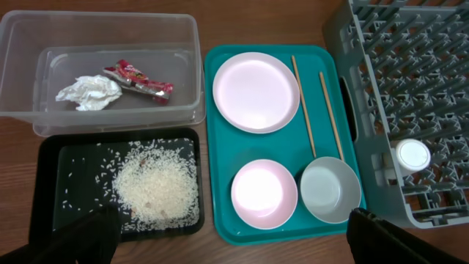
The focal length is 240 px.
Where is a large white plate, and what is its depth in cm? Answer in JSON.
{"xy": [256, 90], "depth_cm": 51.7}
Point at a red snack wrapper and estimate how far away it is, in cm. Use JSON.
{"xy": [129, 77], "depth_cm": 47.0}
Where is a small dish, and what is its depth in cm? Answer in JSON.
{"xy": [264, 191], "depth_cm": 45.4}
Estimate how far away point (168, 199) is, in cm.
43.4
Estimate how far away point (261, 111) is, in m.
0.505
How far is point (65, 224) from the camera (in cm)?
40.4
